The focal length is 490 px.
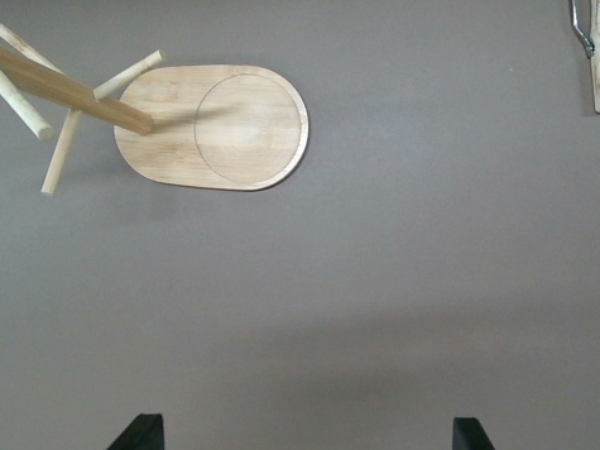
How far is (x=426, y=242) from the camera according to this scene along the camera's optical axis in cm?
53.4

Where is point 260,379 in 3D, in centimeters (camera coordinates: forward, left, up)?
(56.2, 4.4, -17.8)

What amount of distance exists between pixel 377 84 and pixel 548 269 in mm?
279

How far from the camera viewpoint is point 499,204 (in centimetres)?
52.3

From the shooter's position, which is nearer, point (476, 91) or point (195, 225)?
point (476, 91)

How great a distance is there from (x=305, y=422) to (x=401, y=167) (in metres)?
0.310

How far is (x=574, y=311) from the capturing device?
51.4cm

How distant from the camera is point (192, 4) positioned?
0.564 metres

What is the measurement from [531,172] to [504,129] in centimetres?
5.5

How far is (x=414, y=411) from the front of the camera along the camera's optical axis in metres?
0.539

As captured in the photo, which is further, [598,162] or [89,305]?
[89,305]

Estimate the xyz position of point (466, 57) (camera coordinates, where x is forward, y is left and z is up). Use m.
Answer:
(0.524, -0.182, 0.183)

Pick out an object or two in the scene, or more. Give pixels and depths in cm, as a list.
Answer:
- rack (49, 82): 38.1 cm

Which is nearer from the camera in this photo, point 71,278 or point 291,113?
point 291,113

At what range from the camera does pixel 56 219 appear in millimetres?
590

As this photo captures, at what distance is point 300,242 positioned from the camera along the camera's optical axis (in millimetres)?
553

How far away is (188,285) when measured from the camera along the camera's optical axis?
0.571 meters

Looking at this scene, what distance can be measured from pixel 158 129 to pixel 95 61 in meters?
0.109
